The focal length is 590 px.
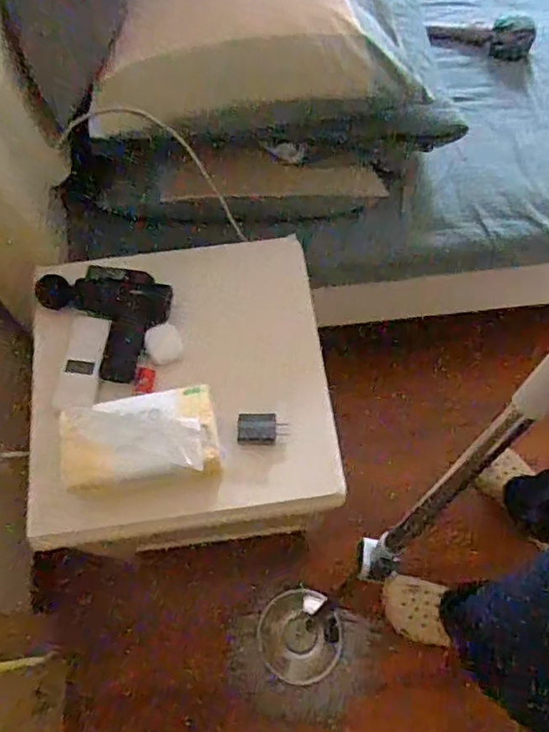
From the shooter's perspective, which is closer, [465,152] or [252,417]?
[252,417]

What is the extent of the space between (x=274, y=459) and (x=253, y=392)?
101mm

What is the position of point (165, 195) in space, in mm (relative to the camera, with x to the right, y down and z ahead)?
(-147, -231, 789)

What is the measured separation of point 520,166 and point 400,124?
0.989 feet

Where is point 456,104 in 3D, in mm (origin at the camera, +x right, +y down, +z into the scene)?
(323, -465, 1020)

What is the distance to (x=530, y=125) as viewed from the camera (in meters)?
1.037

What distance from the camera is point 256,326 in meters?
0.825

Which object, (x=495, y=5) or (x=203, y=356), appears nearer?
(x=203, y=356)

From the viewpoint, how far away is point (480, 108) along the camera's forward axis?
3.400ft

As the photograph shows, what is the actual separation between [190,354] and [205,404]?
116mm

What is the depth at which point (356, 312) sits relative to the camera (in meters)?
1.008

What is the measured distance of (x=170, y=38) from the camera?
78.1 cm

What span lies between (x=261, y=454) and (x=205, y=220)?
1.118 ft

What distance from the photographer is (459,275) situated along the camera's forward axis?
38.77 inches

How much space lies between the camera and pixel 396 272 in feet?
3.219

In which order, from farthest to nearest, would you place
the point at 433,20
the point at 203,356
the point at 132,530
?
the point at 433,20 → the point at 203,356 → the point at 132,530

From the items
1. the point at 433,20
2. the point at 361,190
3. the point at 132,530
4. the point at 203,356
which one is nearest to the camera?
the point at 132,530

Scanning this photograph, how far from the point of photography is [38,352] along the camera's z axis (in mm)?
776

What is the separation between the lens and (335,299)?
99.1 cm

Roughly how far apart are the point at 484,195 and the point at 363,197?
8.47 inches

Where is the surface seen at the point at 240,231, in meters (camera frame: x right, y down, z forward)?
(-0.050, -0.197, 0.850)

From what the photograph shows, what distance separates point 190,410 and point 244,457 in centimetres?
9.6
